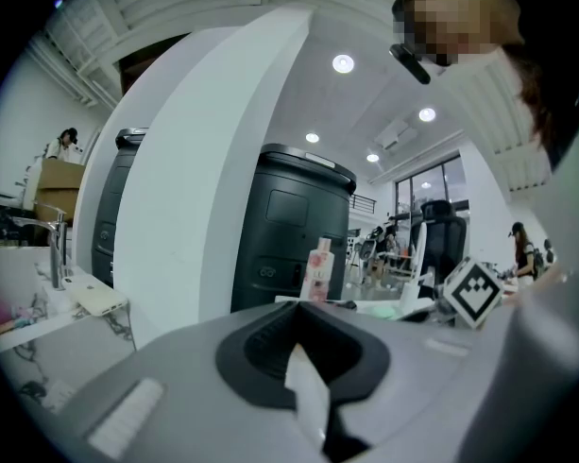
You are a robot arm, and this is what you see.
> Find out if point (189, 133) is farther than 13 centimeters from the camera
Yes.
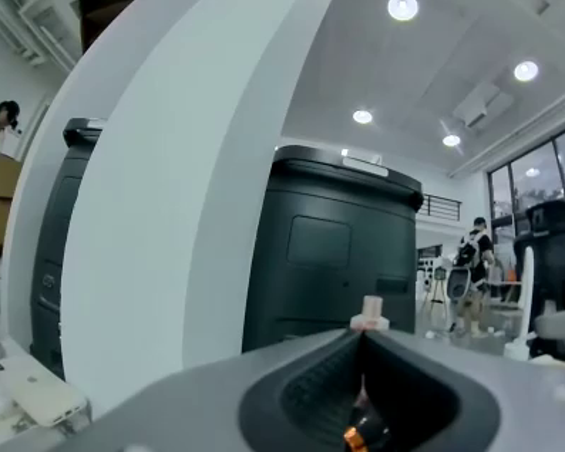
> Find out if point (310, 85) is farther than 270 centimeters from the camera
Yes.
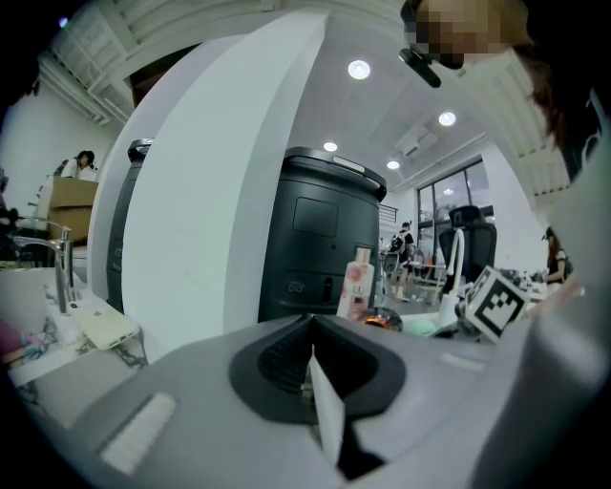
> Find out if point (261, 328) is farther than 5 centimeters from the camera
Yes.
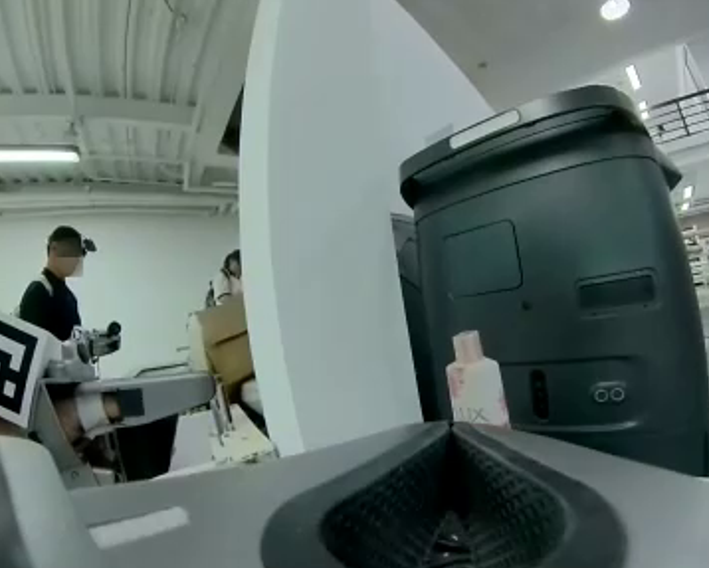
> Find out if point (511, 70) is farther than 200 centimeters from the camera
Yes.
